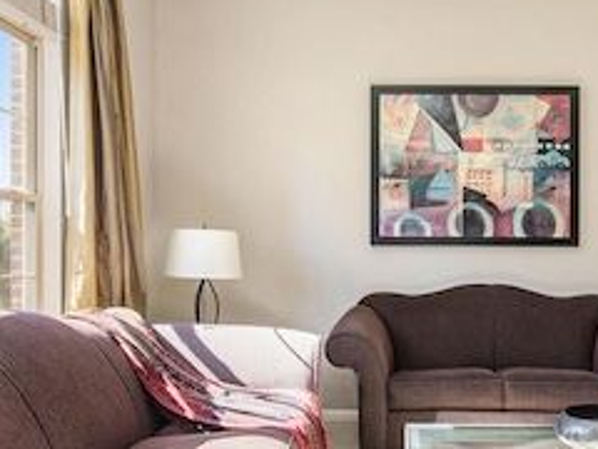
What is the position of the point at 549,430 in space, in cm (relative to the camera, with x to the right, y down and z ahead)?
(96, 79, 263)

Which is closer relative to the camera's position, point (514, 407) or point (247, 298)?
point (514, 407)

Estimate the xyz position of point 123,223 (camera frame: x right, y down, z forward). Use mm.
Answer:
(-831, 3, 3681)

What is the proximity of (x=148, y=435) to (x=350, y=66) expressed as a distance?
103 inches

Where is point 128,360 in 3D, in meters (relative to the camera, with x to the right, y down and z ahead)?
(-0.62, 0.52, 2.81)

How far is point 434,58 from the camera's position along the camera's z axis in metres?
4.41

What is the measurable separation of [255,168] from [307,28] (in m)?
0.91

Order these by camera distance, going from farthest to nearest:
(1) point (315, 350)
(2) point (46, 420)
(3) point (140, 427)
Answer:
(1) point (315, 350)
(3) point (140, 427)
(2) point (46, 420)

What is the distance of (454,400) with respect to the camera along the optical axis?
3.51m

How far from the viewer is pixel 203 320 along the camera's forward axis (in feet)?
14.4

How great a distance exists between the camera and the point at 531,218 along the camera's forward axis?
426 cm

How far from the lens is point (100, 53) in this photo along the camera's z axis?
139 inches

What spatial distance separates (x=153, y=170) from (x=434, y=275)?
184 cm

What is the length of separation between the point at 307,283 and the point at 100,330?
1843 mm

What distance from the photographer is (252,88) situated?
4.56 meters

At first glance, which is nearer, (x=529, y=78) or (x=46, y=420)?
(x=46, y=420)

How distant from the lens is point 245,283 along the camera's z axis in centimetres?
454

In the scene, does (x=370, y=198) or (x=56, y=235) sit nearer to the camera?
(x=56, y=235)

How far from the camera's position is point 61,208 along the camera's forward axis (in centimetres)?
341

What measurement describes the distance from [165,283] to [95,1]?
5.81 feet

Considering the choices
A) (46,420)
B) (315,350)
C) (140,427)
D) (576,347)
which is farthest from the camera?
(576,347)

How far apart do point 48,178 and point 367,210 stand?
1.83m

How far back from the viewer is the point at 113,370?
267 cm
